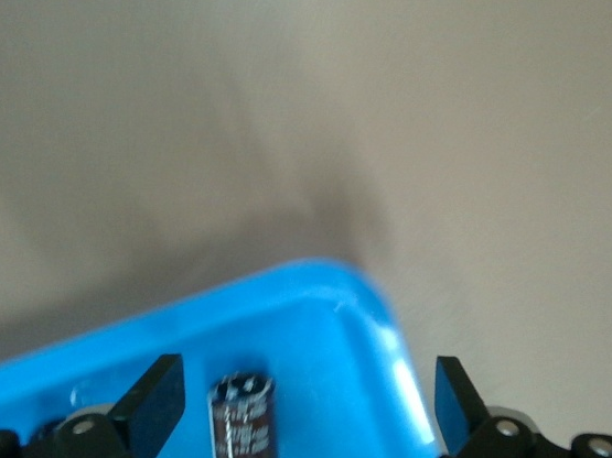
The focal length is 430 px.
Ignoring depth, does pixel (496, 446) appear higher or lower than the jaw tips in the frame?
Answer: In the frame, pixel (496, 446) appears lower than the jaw tips.
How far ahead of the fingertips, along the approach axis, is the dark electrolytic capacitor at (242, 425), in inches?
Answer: Approximately 0.6 in.
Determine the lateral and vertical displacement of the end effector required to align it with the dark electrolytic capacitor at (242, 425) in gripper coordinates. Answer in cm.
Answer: It's 3.0 cm left and 2.9 cm down in the gripper's frame.
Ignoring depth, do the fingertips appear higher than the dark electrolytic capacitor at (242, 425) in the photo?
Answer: Yes.
